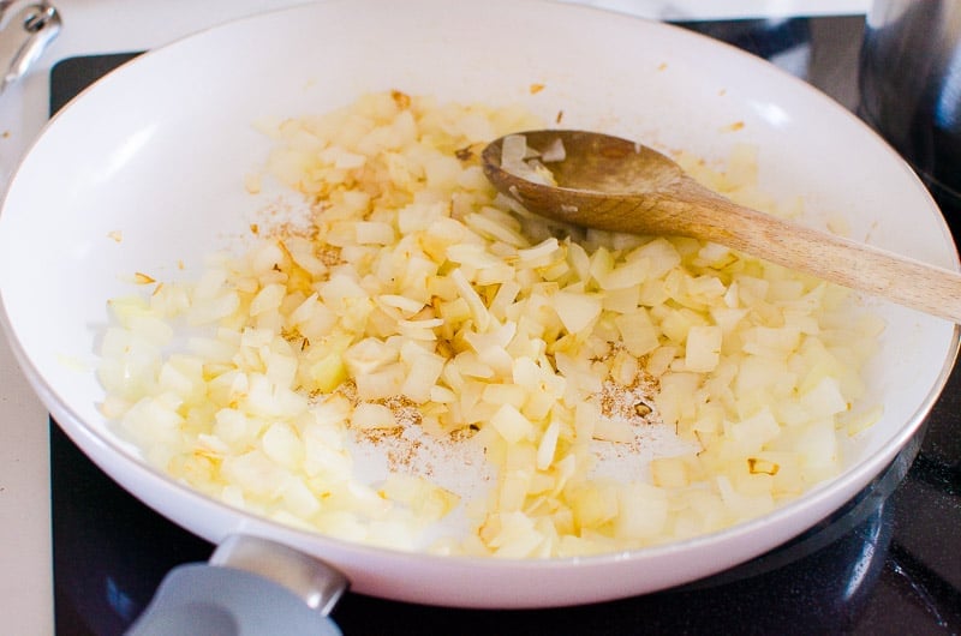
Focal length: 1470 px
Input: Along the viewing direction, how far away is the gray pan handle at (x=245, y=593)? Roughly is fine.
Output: ~0.34 m.
